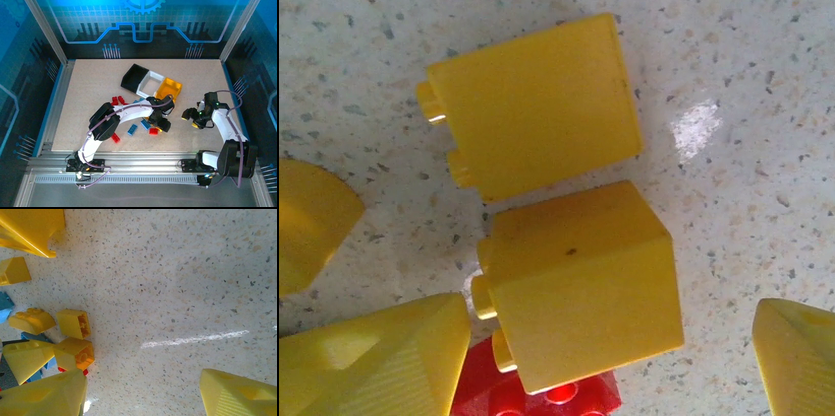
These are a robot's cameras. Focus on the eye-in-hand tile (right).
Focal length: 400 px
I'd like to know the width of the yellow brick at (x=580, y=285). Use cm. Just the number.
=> 3.8
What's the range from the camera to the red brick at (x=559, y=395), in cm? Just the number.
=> 10.0
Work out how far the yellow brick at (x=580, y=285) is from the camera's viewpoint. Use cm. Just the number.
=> 8.1
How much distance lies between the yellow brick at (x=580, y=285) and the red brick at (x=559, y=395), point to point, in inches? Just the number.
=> 1.6
